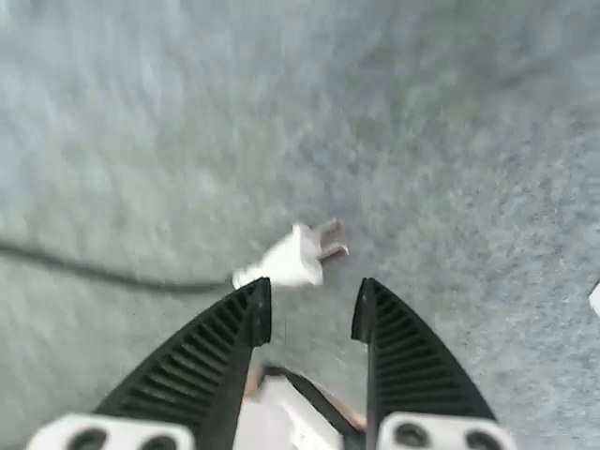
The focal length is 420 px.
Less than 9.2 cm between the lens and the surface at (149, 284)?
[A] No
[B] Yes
[A] No
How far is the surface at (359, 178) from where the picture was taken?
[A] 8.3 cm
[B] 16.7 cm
[B] 16.7 cm
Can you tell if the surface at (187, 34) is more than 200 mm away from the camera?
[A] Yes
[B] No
[B] No
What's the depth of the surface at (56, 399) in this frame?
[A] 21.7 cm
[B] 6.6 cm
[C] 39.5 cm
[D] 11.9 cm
[A] 21.7 cm
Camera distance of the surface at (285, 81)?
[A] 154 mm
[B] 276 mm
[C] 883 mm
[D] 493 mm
[A] 154 mm
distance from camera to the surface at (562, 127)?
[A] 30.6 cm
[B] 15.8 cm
[B] 15.8 cm
